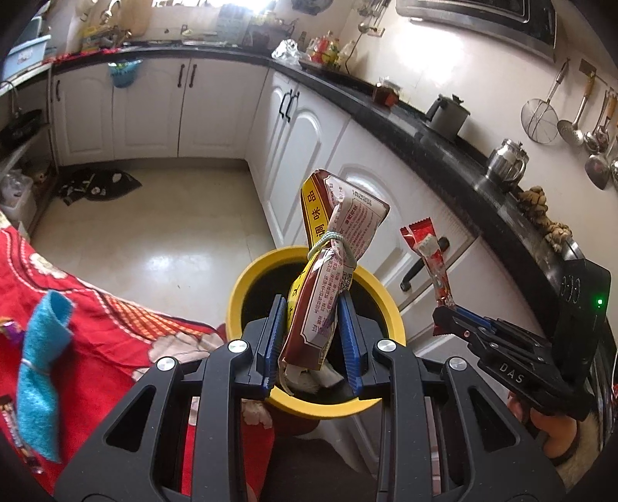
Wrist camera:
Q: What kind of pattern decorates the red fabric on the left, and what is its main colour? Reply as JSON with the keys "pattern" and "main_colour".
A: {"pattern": "floral", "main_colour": "red"}
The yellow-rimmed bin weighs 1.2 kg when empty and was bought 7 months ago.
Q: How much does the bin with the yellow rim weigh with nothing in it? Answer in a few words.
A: 1.2 kg
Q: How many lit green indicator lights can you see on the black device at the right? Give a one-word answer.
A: One
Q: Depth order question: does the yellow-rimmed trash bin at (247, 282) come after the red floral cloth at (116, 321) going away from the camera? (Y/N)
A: Y.
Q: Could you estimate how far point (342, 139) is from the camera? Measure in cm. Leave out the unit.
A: 53.6
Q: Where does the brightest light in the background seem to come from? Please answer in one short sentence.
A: The brightest light comes from the top of the picture, above the far counter.
